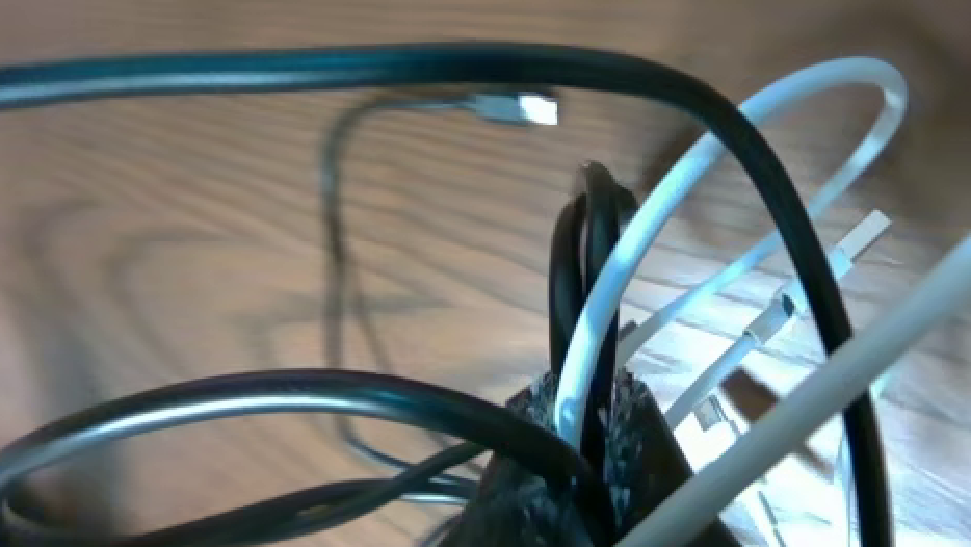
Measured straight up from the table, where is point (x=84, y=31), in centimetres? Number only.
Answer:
0.0
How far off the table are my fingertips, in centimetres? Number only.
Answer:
8.5
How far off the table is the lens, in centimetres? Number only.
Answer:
16.2
